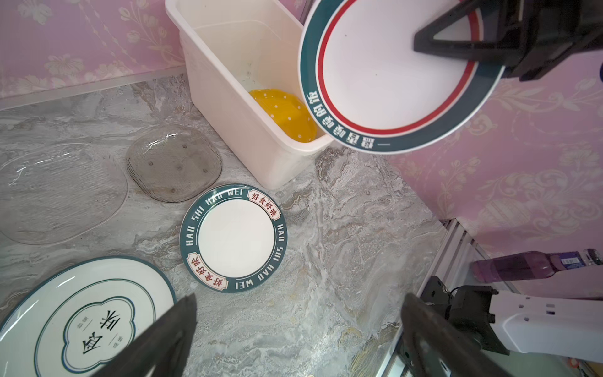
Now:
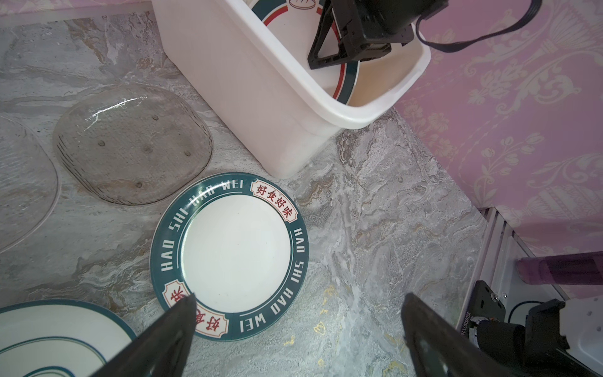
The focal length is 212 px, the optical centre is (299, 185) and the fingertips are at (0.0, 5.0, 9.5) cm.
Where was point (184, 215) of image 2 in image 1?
[201, 210]
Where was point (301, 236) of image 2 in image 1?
[282, 229]
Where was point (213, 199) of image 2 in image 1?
[221, 201]
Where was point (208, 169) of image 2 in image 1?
[218, 181]
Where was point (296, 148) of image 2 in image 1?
[277, 168]
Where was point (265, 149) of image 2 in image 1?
[258, 169]
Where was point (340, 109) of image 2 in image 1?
[294, 144]
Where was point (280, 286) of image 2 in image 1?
[265, 263]
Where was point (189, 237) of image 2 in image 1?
[204, 225]
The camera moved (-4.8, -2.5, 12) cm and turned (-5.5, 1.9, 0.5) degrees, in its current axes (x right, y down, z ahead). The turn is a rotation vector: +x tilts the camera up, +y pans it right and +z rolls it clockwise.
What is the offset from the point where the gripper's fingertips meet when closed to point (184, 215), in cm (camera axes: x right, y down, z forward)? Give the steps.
In image 1: (201, 210)
Lens distortion: small
With the camera's turn undone = (201, 210) rotated by (5.5, -1.9, -0.5) degrees = (193, 191)
Shift in y = 191 − 215 = -24 px
Pixels from centre = 191 − 185 = 6 px
Depth = (focal length × move down − pixels from centre × move ahead) ÷ shift = (212 × (-2.5) − 6 × 12) ÷ (-24) = (-530 − 72) ÷ (-24) = -602 ÷ (-24) = 25.1 cm
Right of the camera ≈ -13.6 cm
Down from the camera ≈ 3.3 cm
From the fingertips = (right, down, depth) − fingertips = (-13.6, 3.3, 25.1) − (0.0, 5.0, 9.5) = (-13.6, -1.7, 15.6) cm
Between the fingers? no
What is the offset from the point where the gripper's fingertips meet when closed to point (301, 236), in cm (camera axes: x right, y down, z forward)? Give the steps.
In image 1: (282, 229)
Lens distortion: small
With the camera's turn undone = (282, 229) rotated by (5.5, -1.9, -0.5) degrees = (276, 208)
Shift in y = 208 − 236 = -28 px
Pixels from centre = 208 − 185 = 23 px
Depth = (focal length × move down − pixels from centre × move ahead) ÷ shift = (212 × (-2.5) − 23 × 12) ÷ (-28) = (-530 − 276) ÷ (-28) = -806 ÷ (-28) = 28.8 cm
Right of the camera ≈ 0.3 cm
Down from the camera ≈ 6.5 cm
From the fingertips = (right, down, depth) − fingertips = (0.3, 6.5, 28.8) − (0.0, 5.0, 9.5) = (0.3, 1.5, 19.3) cm
Between the fingers? no
